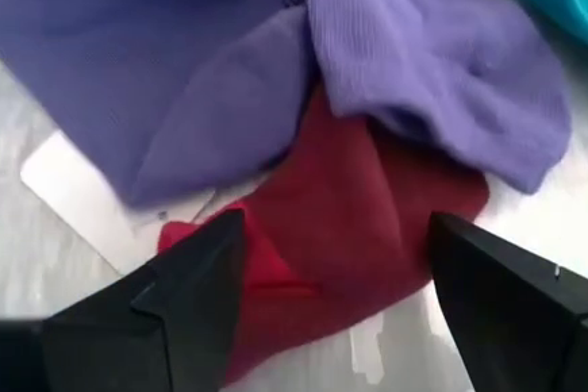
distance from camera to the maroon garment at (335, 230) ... 4.1 in
